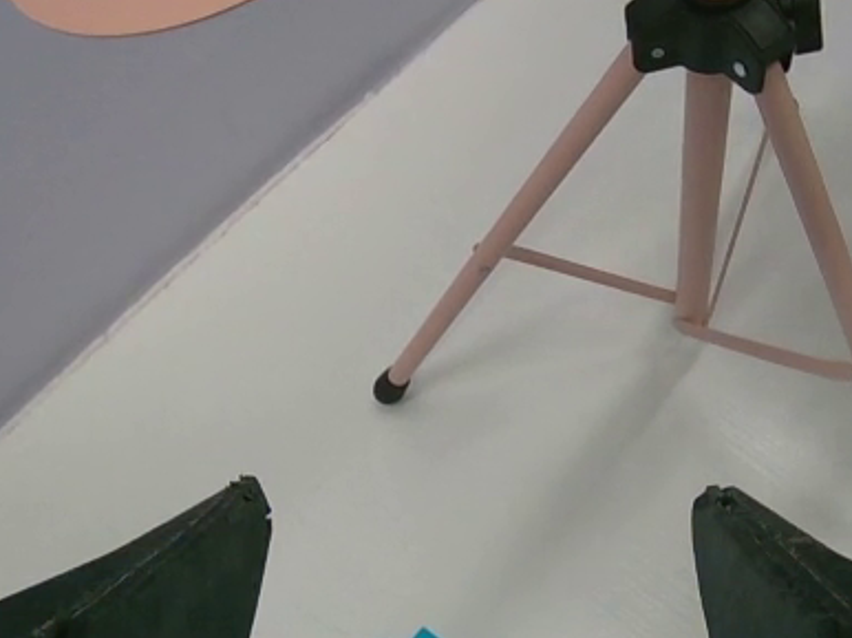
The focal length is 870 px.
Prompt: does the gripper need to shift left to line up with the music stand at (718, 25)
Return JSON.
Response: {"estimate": false}

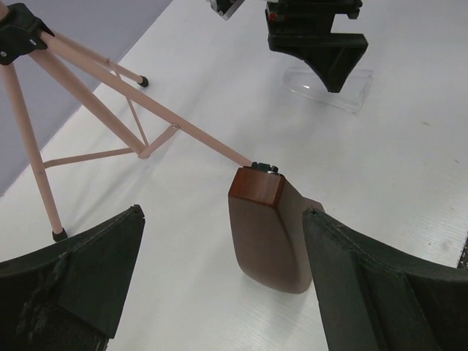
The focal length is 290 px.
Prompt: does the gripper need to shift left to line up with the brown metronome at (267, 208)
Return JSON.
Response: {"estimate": false}

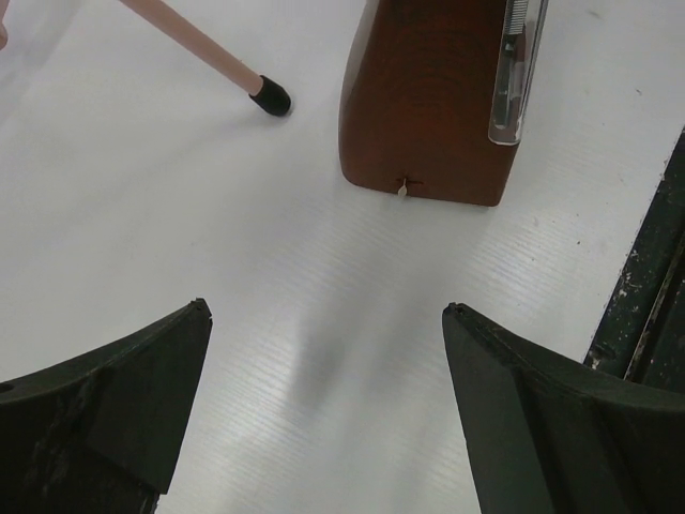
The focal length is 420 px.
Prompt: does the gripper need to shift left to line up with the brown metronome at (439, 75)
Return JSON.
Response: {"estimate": false}

